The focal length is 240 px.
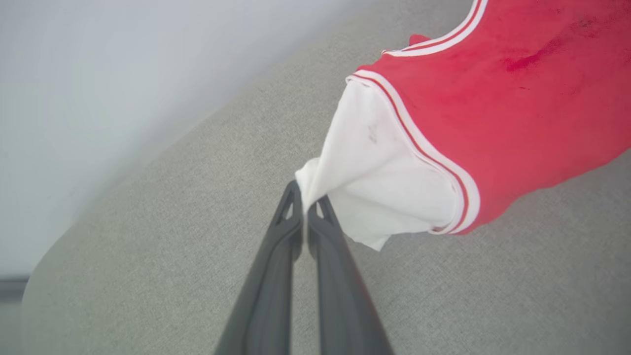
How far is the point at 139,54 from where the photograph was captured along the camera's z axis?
38.1 centimetres

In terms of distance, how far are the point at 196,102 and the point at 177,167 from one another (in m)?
0.227

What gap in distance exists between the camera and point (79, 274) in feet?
0.971

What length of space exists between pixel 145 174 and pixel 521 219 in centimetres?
46.2

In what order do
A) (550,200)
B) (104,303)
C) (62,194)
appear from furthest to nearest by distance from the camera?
(62,194), (104,303), (550,200)

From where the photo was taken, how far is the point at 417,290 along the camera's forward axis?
21.5 cm

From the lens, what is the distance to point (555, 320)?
193 mm

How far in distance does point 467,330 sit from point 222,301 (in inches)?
9.00

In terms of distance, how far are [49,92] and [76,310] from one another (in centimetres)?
31.6

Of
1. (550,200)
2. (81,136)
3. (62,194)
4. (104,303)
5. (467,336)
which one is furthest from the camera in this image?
(62,194)

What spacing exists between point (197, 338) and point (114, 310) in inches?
4.65

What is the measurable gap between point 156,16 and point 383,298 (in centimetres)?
49.0

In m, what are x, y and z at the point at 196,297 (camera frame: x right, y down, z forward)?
(-0.123, 0.135, 0.247)

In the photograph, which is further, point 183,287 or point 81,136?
point 81,136

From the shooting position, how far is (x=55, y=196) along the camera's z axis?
0.455m

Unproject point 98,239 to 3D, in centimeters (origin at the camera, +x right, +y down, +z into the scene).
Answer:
(-29.3, 9.7, 31.3)

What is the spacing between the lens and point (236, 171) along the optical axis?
0.301m

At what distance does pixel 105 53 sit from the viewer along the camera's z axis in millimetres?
351

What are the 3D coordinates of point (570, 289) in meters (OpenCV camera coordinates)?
(0.227, 0.108, 0.198)

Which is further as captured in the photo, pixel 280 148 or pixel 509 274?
pixel 280 148

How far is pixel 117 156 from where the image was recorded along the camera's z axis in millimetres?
478

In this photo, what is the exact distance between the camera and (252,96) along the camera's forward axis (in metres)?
0.364
